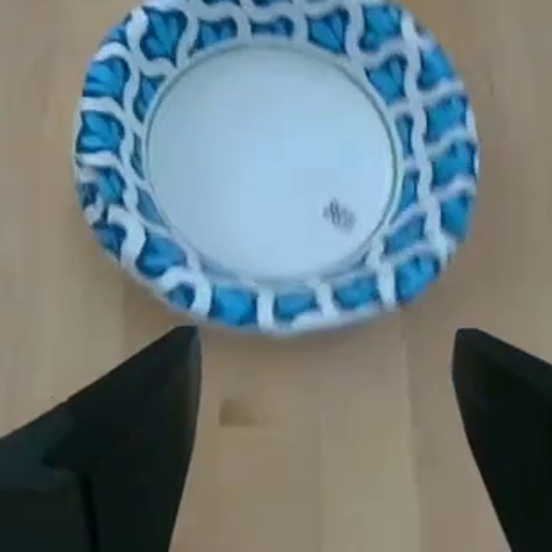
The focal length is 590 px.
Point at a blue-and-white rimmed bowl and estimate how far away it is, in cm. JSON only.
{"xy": [276, 160], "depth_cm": 30.2}
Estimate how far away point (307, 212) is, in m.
0.297
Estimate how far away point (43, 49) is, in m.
0.316
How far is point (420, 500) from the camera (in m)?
0.272
